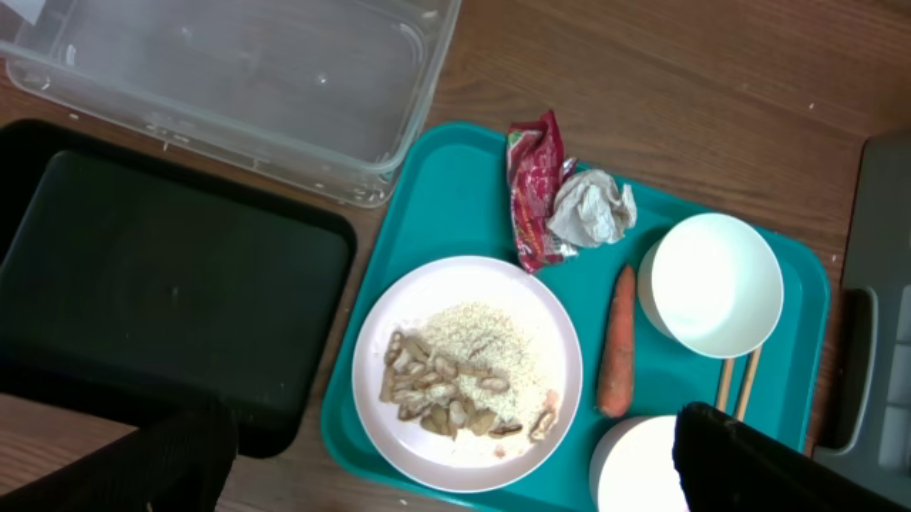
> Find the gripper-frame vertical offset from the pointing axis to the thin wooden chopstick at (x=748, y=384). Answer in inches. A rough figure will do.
Down by 9 inches.
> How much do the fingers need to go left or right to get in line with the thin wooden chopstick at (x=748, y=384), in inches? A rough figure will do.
Right by 10 inches.
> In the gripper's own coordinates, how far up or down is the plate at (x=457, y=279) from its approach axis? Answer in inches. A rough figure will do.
Down by 4 inches.
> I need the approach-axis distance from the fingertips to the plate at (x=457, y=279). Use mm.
About 265 millimetres.
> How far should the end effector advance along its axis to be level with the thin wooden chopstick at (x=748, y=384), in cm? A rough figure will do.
About 25 centimetres.
